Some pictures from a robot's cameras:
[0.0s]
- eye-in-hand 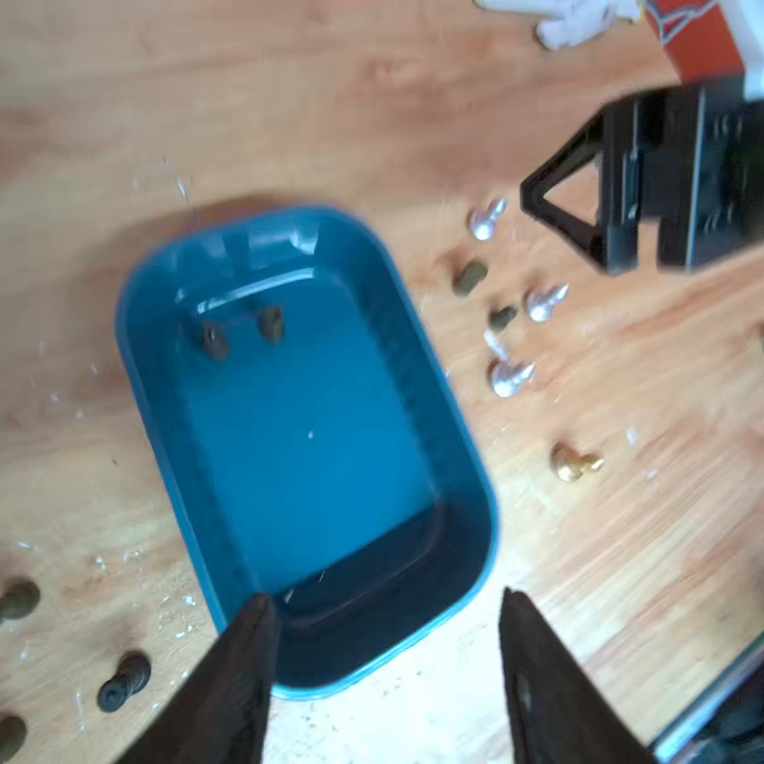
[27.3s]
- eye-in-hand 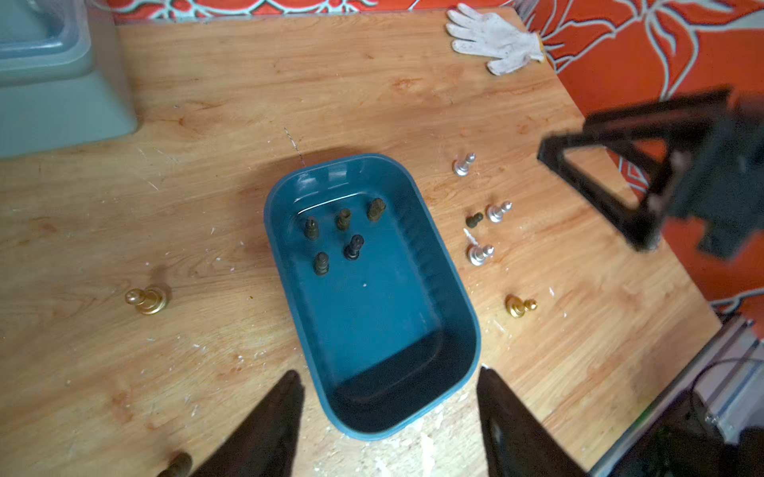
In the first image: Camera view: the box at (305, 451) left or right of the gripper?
left
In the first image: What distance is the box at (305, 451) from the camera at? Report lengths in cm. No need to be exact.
30 centimetres
